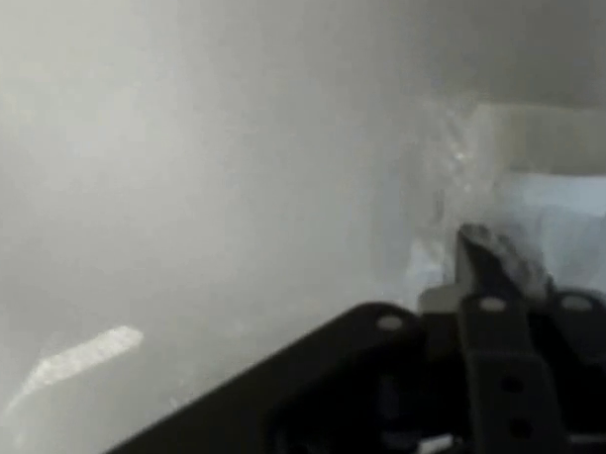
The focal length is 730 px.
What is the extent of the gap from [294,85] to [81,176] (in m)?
0.06

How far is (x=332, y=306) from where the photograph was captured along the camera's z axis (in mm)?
198

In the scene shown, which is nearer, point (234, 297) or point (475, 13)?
point (475, 13)

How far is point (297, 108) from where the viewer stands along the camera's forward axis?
17.4 centimetres

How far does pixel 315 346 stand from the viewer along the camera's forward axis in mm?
114

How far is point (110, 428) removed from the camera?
23.6 cm

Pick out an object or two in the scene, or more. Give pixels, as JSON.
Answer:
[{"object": "wrapper", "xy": [563, 226]}]

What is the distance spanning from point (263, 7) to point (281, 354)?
0.09m

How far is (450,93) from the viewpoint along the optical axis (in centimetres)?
16.6

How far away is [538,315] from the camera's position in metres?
0.13

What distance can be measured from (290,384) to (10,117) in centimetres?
11.8

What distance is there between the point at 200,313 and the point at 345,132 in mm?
69

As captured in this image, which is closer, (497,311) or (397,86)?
(497,311)

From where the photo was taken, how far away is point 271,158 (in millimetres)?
180

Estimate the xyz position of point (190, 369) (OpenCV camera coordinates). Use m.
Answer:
(-0.033, 0.042, 0.218)

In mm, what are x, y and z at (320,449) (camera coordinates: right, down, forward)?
(3, 34, 112)

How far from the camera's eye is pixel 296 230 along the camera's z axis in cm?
18.9

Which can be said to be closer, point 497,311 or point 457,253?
point 497,311
